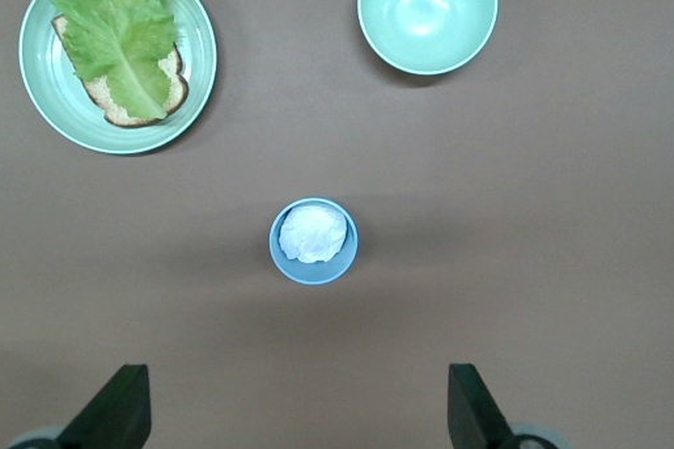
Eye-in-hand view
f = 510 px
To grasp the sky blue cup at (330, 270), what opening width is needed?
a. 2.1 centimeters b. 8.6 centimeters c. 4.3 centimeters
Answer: b
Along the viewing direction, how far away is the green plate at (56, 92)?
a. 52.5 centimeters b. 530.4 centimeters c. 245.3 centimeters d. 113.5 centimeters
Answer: a
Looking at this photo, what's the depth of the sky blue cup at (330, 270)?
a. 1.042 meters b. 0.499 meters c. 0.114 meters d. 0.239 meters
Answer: b
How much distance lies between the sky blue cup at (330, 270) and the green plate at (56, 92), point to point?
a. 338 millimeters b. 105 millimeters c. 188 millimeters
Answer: a
